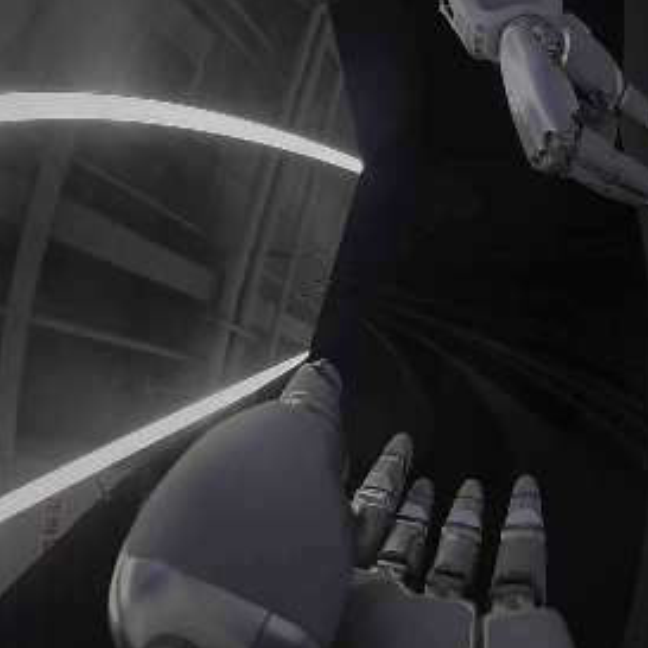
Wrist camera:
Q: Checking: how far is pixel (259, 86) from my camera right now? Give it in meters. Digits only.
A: 2.693
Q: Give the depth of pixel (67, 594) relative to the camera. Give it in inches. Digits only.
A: 19.3
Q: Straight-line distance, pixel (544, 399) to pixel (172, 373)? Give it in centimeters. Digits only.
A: 251.3
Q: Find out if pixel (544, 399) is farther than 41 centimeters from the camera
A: yes
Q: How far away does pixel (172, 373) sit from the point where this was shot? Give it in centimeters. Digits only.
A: 247.2
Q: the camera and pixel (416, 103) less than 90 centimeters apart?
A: no
